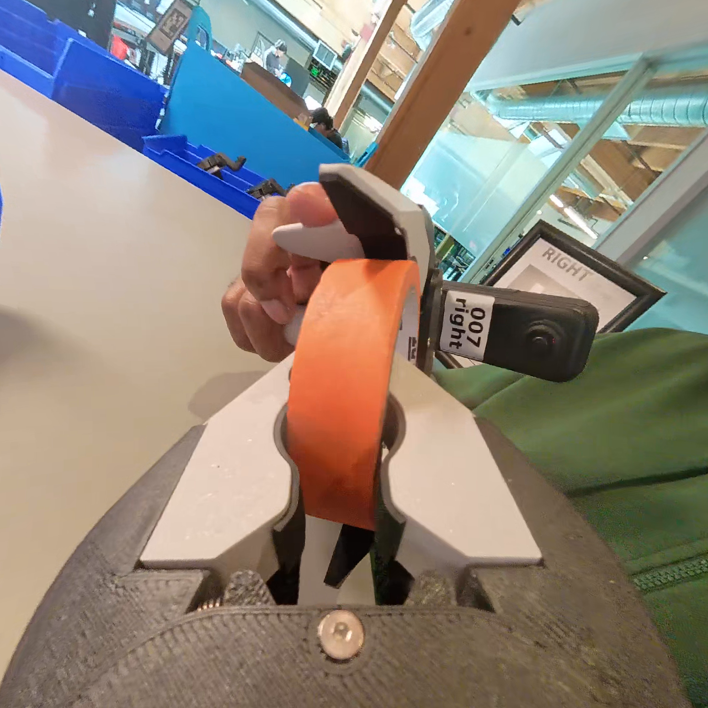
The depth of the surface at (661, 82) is 273.1 centimeters.
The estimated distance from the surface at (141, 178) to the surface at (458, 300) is 45.4 centimeters.
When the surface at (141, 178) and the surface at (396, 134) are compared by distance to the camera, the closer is the surface at (141, 178).
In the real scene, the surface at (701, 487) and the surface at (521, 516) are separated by 25.6 centimeters, point to point.
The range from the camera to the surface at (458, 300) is 23.0 centimeters.
